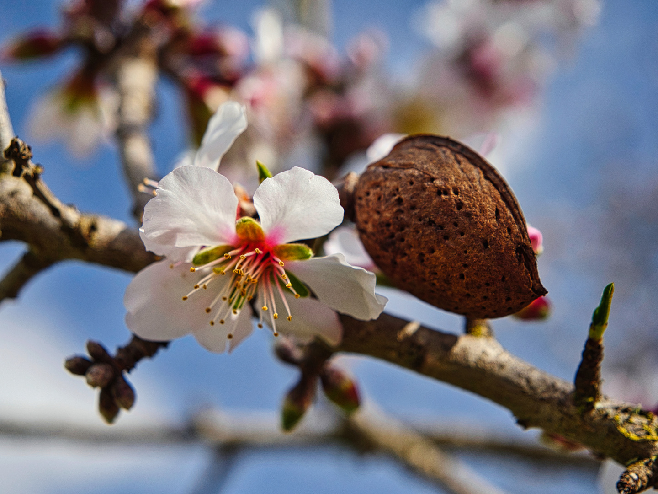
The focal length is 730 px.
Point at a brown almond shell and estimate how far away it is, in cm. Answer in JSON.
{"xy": [447, 228], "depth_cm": 10.9}
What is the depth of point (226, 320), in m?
0.121
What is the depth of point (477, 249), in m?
0.108
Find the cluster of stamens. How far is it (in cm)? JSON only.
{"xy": [245, 284], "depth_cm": 12.1}
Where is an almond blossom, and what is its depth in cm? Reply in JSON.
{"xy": [244, 262], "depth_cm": 12.1}
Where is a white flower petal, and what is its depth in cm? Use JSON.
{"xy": [190, 211], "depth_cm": 11.0}
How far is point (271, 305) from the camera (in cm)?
12.1
